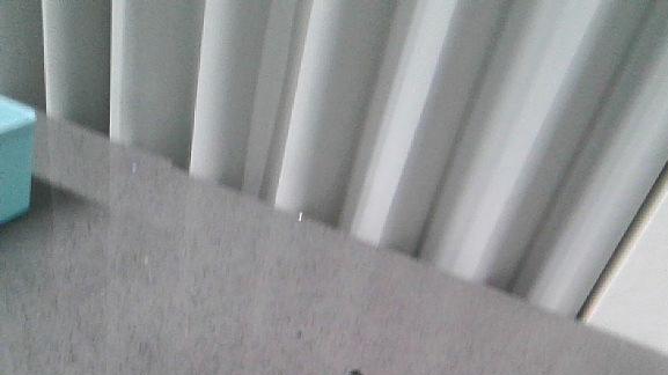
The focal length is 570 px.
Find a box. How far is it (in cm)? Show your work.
Location: (16, 116)
Endpoints: (17, 102), (17, 214)
Size in pixels = 214 - 102 = 112 px
Actual size ~ 11.0 cm
Depth = focal length * actual size / size in pixels = 570 * 11.0 / 112 = 56.0 cm
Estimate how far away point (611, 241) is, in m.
0.650
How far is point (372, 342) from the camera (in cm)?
56.8
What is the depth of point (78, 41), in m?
0.713
